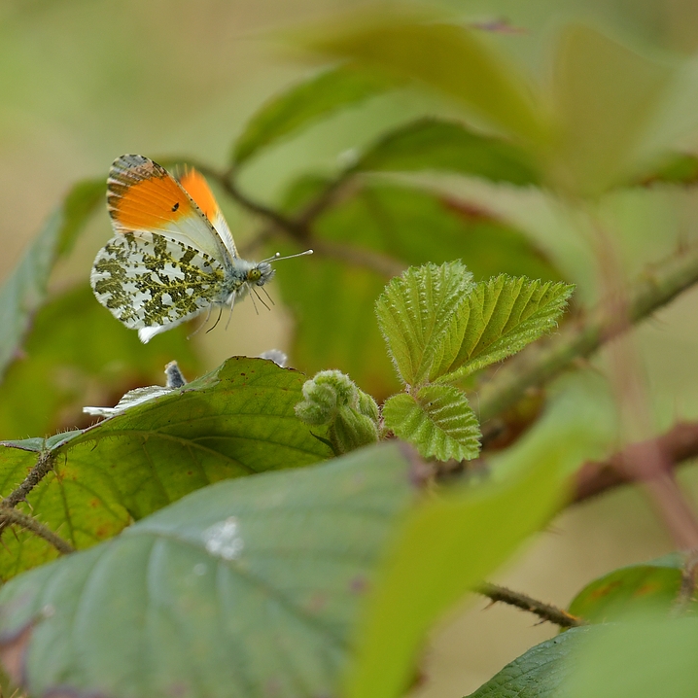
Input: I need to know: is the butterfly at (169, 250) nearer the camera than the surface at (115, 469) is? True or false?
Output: false
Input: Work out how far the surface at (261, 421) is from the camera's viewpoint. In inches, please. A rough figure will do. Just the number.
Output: 6
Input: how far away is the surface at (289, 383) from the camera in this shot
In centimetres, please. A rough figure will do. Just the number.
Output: 15
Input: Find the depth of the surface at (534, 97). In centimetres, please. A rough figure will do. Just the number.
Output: 16
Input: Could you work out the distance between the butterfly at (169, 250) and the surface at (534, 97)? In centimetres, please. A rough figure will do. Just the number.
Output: 7
